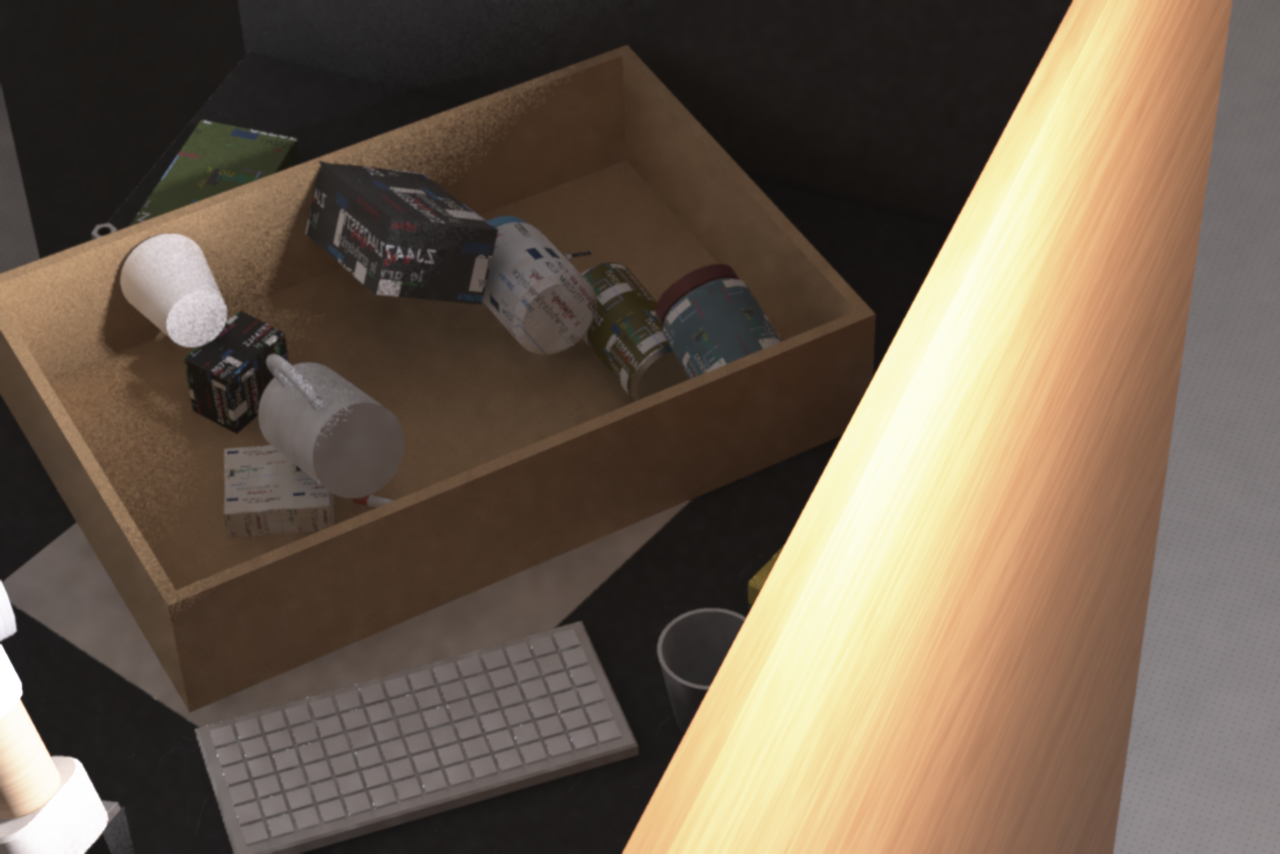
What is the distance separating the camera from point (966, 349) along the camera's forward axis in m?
1.76

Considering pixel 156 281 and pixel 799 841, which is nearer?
pixel 799 841

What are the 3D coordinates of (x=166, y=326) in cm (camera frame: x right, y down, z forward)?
(-37.9, -8.0, 241.5)

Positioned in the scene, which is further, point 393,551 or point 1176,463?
point 1176,463

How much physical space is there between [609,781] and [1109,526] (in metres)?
0.53

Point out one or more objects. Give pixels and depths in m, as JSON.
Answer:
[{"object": "jar", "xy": [537, 289], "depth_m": 2.408}, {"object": "box", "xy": [233, 371], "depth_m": 2.417}]

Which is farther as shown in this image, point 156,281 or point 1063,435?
point 156,281

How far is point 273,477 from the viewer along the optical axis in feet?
7.80

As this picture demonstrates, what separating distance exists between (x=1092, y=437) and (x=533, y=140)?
605 mm

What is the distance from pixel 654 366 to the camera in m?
2.42

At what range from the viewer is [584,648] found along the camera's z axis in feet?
7.45

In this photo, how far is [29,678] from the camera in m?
2.28

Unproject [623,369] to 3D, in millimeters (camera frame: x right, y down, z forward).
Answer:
(-13, -46, 2432)

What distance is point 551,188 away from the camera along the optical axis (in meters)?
2.66

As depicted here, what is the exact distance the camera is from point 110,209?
12.139 feet

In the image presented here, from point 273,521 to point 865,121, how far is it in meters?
0.63

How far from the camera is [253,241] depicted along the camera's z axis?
2524mm

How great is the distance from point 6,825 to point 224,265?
893 millimetres
